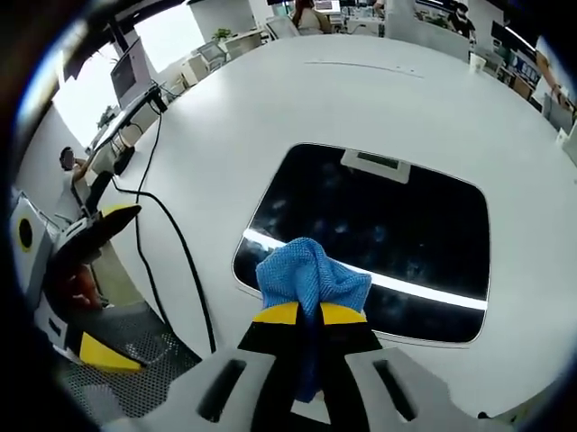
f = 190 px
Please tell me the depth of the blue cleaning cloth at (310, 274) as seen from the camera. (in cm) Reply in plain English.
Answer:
The blue cleaning cloth at (310, 274) has a depth from the camera of 10.9 cm.
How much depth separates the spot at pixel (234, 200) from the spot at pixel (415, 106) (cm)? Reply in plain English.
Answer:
The camera's distance to the spot at pixel (415, 106) is greater than its distance to the spot at pixel (234, 200) by 3.2 cm.
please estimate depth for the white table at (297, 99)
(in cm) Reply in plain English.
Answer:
The white table at (297, 99) is at a depth of 27.5 cm.
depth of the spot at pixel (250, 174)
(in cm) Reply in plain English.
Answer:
From the viewpoint of this photo, the spot at pixel (250, 174) is 20.8 cm away.
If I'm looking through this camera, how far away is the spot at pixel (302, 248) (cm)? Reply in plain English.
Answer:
The picture puts the spot at pixel (302, 248) at a depth of 11.6 cm.
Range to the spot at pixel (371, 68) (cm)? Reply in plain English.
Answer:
From where the picture was taken, the spot at pixel (371, 68) is about 32.0 cm away.
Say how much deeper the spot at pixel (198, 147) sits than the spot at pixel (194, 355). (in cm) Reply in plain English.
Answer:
Behind the spot at pixel (194, 355), at a greater camera distance, sits the spot at pixel (198, 147), by 13.9 cm.
